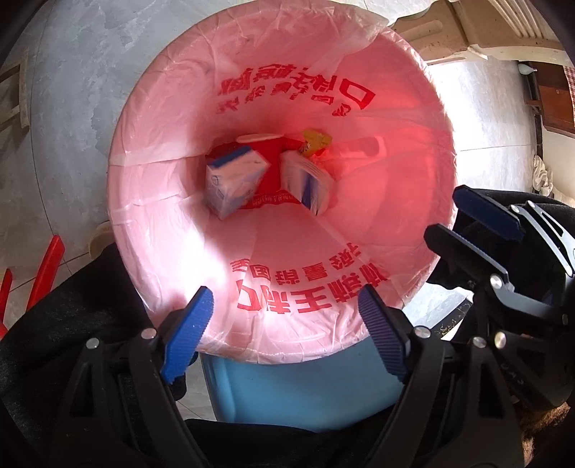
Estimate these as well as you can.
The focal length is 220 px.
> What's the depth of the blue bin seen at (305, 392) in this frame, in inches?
Approx. 8.4 in.
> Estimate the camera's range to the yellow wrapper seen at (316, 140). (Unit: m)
Approx. 0.290 m.
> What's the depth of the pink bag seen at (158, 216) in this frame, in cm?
Approx. 12.5 cm.
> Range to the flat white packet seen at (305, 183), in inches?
Approx. 12.2 in.
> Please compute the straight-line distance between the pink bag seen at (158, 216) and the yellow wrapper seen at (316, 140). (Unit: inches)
Approx. 9.3 in.
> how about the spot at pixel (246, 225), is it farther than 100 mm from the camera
Yes.
